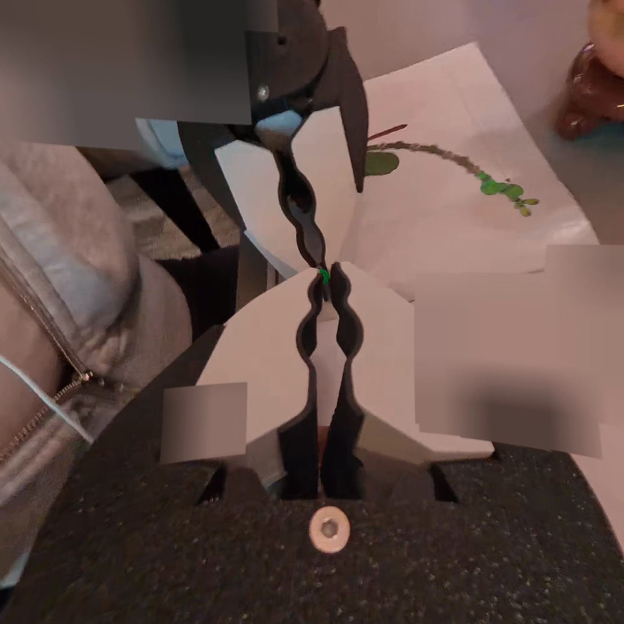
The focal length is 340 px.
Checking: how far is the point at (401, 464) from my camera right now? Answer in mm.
The point at (401, 464) sits about 66 mm away.
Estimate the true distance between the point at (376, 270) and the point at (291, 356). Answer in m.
~0.122 m
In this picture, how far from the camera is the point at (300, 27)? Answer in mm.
Its depth is about 142 mm.
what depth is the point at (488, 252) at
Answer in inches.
I'd estimate 6.9 in.
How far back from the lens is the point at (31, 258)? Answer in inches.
6.9 in from the camera.
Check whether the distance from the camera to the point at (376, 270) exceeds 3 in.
Yes
